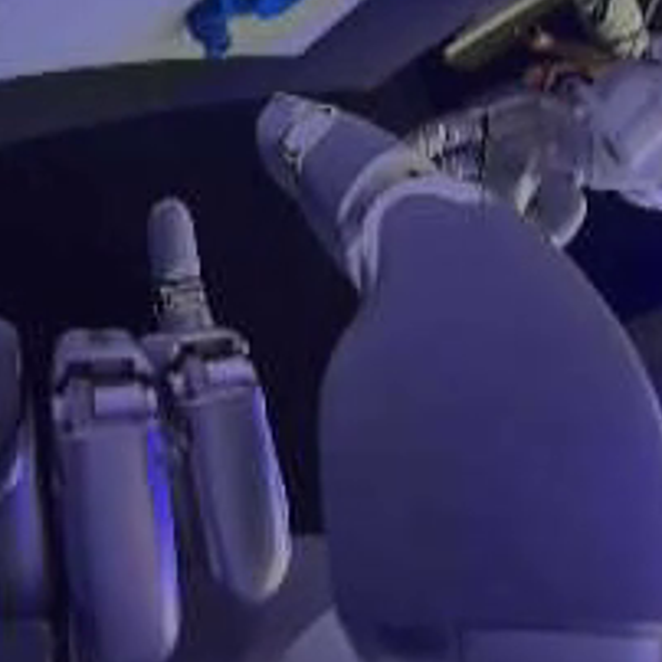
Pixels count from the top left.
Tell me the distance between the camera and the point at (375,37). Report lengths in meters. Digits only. 0.457
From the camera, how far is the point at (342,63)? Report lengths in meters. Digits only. 0.492
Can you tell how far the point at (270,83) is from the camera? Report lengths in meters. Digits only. 0.418
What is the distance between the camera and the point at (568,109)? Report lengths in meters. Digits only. 0.268
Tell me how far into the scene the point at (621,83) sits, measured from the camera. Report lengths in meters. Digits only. 0.246
